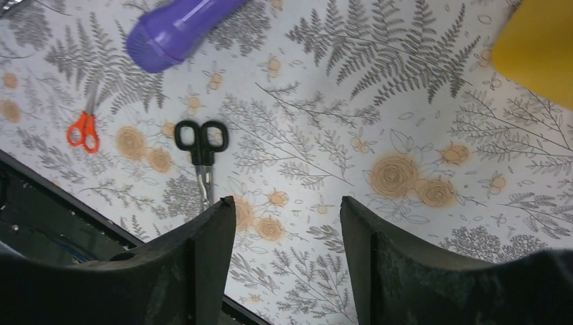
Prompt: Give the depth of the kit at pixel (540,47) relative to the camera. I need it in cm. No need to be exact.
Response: 18

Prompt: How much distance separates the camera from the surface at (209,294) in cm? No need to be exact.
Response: 10

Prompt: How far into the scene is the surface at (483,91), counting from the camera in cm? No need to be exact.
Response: 24

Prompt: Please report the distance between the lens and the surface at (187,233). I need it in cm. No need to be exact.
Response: 9

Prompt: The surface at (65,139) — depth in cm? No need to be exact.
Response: 36

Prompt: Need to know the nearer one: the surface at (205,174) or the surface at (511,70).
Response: surface at (511,70)

